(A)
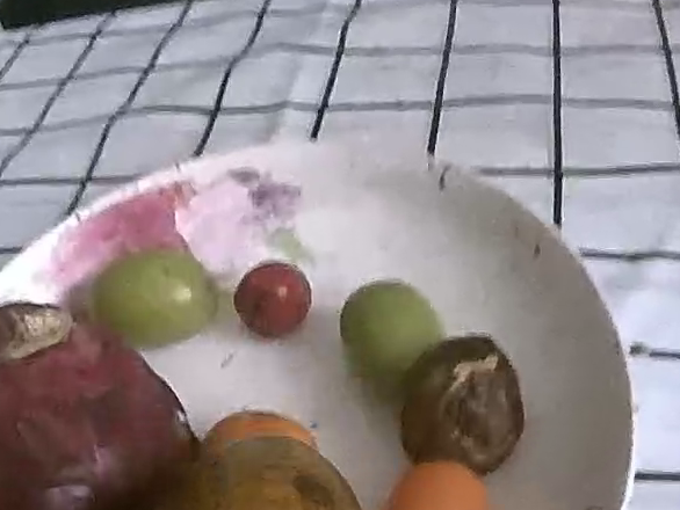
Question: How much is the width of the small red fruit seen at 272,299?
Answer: 2.3 centimetres

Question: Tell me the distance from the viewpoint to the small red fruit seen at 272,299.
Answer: 25.2 centimetres

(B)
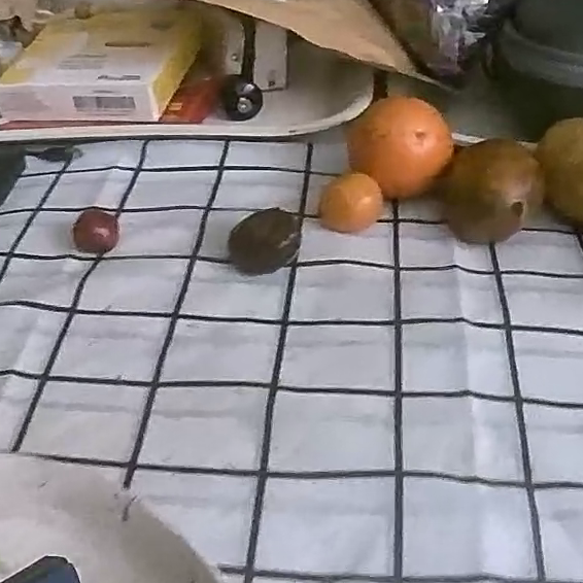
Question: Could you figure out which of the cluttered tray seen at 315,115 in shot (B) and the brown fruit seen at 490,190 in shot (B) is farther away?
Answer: The cluttered tray

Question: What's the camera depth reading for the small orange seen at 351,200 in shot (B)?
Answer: 35.5 centimetres

